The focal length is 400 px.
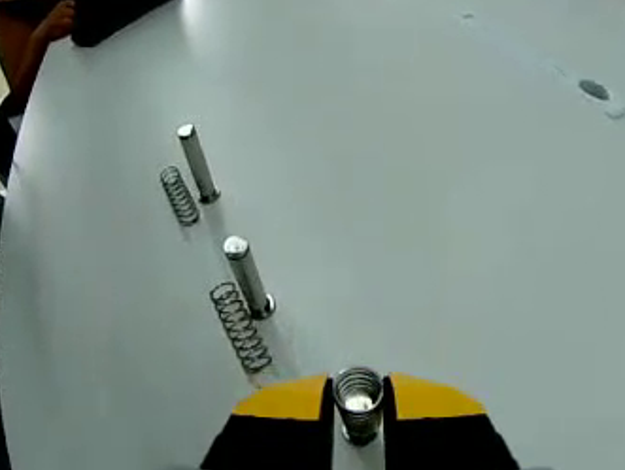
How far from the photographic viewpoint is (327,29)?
44.2 centimetres

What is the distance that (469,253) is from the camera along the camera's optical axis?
0.227 meters

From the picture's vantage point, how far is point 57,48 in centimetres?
53.7

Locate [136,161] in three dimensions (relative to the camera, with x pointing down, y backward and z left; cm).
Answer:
(-5.8, -30.9, 14.9)

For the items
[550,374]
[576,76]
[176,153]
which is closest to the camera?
[550,374]

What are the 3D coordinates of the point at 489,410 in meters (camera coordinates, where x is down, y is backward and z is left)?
(0.089, -0.168, -0.083)

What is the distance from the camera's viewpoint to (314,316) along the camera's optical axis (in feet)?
0.698

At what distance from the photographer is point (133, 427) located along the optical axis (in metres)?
0.177

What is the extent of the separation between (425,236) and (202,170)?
14.9 cm

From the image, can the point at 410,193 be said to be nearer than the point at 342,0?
Yes

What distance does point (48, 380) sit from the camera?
192 millimetres

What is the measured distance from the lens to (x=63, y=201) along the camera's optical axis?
288 millimetres

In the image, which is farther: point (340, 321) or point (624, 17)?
point (624, 17)

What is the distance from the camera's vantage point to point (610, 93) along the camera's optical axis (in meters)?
0.331

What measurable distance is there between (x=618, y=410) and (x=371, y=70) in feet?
1.171

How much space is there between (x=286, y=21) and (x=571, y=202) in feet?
1.340

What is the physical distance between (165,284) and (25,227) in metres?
0.161

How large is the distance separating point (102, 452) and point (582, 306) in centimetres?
28.0

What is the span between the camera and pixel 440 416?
3.22 inches

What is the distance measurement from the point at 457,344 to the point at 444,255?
57 mm

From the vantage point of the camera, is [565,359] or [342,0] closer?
[565,359]

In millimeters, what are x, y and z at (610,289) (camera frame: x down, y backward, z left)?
(40, -197, -183)

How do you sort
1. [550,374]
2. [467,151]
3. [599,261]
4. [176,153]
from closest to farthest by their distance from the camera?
[550,374], [599,261], [467,151], [176,153]
